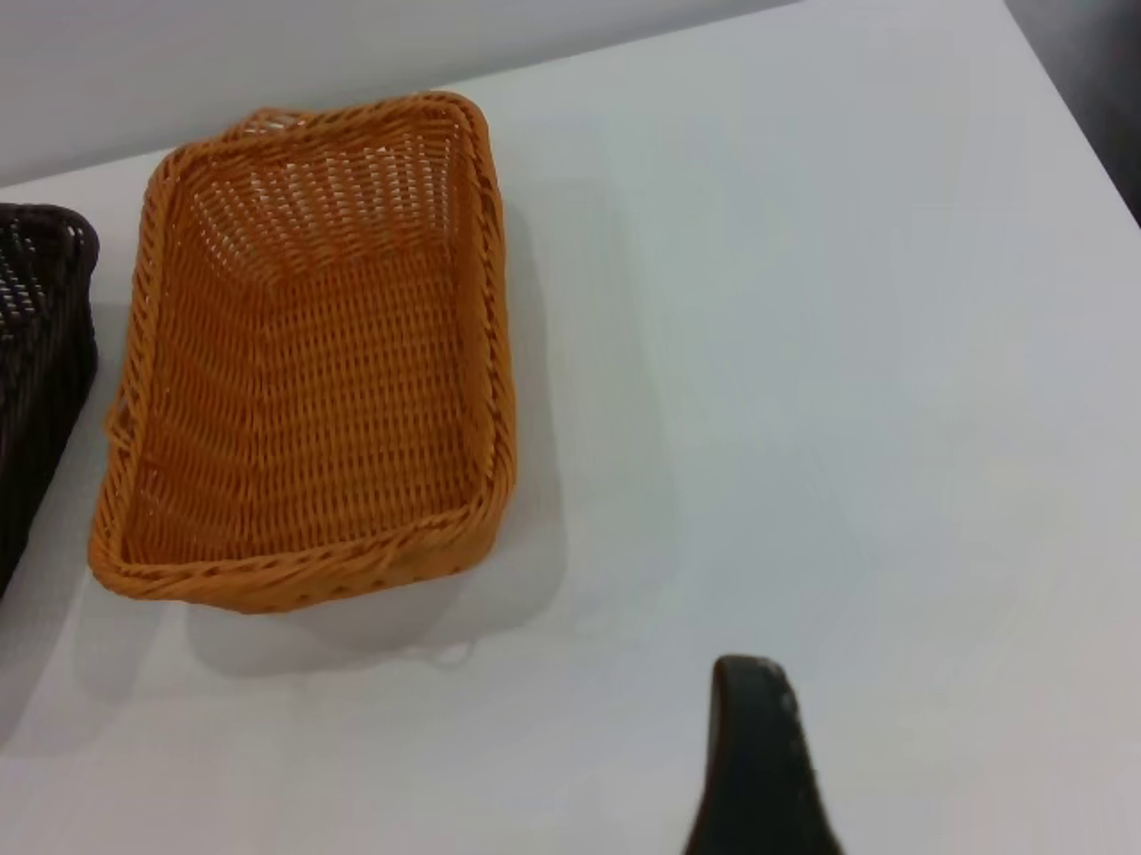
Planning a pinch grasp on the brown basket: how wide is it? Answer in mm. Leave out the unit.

188

